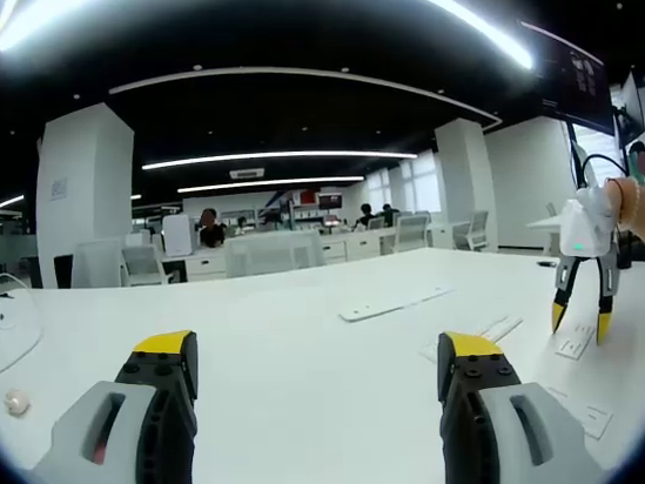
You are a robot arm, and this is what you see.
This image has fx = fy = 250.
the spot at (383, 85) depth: 109 inches
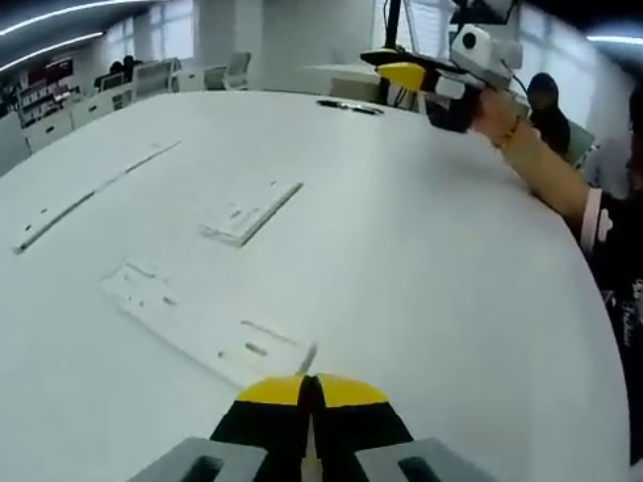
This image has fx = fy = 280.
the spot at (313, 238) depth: 9 inches
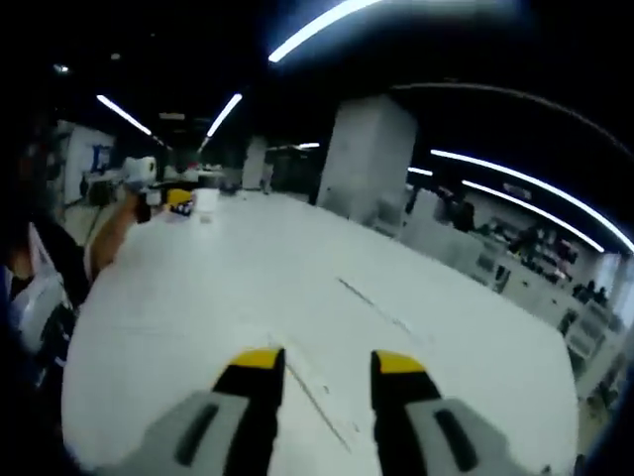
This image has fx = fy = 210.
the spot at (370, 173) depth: 114 inches
